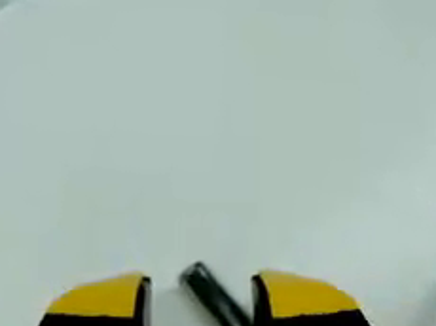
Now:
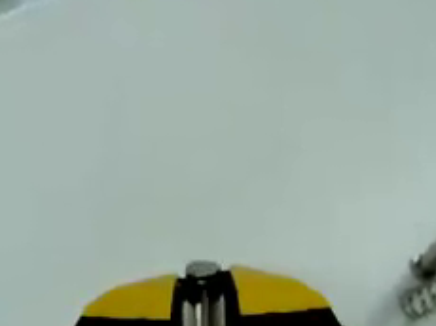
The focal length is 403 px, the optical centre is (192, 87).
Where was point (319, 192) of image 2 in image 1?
[349, 184]
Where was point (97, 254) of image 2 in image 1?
[104, 266]
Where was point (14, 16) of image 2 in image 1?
[6, 13]
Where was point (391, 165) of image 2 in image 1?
[420, 152]
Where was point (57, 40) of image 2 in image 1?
[51, 37]
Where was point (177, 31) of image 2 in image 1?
[179, 24]
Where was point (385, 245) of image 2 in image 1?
[426, 236]
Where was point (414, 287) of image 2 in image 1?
out of view
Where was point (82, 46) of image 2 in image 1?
[77, 42]
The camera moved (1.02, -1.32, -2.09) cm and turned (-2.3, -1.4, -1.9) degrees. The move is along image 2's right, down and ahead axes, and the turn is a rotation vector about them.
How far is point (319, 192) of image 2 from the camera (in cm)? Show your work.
In image 1: (349, 184)
Lens distortion: too large to triangulate
Depth by eye ~ 18.8 cm
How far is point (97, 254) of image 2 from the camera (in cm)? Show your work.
In image 1: (104, 266)
Lens distortion: too large to triangulate
Depth by eye ~ 16.5 cm
